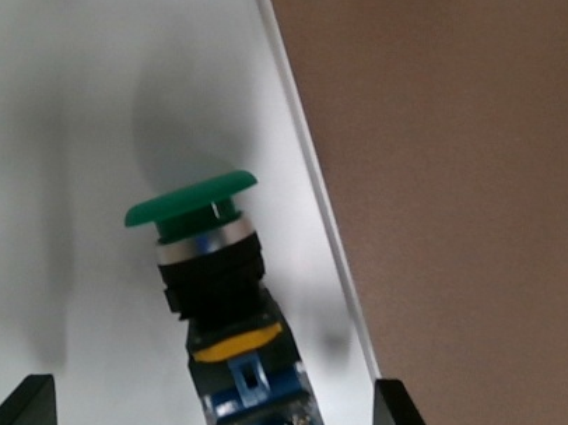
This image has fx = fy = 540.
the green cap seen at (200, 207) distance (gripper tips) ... 5.9 cm
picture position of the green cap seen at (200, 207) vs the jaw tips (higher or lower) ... higher
